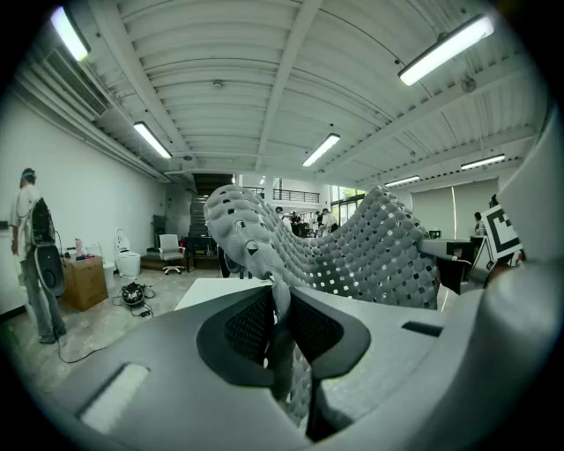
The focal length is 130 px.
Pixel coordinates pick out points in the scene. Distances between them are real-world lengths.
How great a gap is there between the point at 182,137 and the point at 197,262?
9.627 feet

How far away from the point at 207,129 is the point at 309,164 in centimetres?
214.0

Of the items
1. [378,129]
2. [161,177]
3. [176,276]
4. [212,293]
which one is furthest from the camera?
[161,177]

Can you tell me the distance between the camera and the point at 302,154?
2.909 metres

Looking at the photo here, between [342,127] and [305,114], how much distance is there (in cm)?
69.6

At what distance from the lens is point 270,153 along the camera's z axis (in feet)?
9.558

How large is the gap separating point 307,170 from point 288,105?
8.042 ft

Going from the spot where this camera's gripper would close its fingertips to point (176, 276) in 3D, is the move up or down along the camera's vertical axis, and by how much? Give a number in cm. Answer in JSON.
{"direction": "down", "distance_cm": 108.4}

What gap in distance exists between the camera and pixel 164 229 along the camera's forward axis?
11.349 feet

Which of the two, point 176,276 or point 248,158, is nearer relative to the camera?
point 176,276

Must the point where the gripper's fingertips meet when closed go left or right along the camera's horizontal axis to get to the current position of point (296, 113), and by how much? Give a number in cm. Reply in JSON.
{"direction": "right", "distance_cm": 22.7}

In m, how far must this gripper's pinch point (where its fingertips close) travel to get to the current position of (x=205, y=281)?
1.441

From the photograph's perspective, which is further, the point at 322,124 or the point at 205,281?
the point at 322,124

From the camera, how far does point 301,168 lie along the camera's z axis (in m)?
3.743

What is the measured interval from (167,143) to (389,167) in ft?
18.203

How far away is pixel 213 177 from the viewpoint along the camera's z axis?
12.194ft

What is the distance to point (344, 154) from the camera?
268.0 centimetres

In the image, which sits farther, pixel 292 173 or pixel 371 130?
pixel 292 173

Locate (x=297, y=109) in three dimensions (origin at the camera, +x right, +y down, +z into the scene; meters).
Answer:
(0.241, -1.670, 1.578)

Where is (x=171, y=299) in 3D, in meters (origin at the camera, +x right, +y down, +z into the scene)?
(-1.692, 1.166, 1.545)

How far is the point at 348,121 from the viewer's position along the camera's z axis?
1678 millimetres

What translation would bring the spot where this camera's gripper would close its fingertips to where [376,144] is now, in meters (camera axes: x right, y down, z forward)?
(1.736, -1.496, 1.789)

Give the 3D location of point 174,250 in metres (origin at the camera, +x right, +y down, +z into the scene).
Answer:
(-2.578, 0.647, 2.674)

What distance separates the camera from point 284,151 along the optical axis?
2818mm

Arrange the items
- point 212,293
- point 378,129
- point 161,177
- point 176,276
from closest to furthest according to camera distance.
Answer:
1. point 212,293
2. point 378,129
3. point 176,276
4. point 161,177

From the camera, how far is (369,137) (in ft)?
6.357

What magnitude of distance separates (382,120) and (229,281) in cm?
311.1
